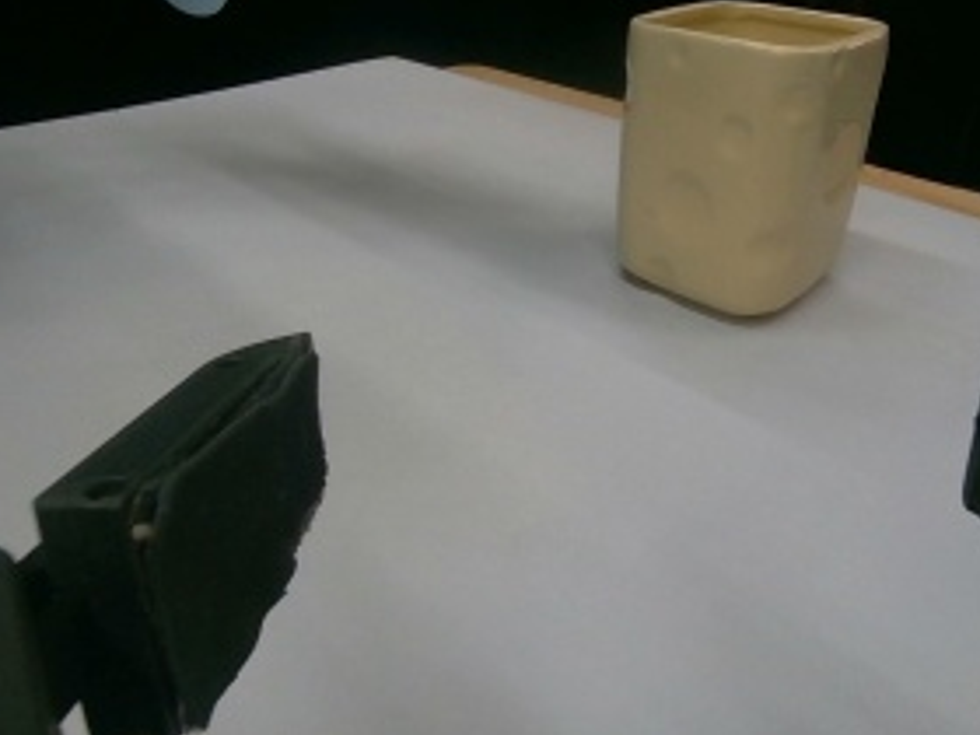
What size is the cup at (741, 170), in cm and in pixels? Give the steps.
Actual size ≈ 13.7 cm
Edges: (723, 312), (762, 6)
Size in pixels = √((762 - 723)² + (312 - 6)²) = 308 px
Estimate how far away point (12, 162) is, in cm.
46.2
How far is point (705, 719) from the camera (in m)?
0.170
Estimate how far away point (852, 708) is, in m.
0.173
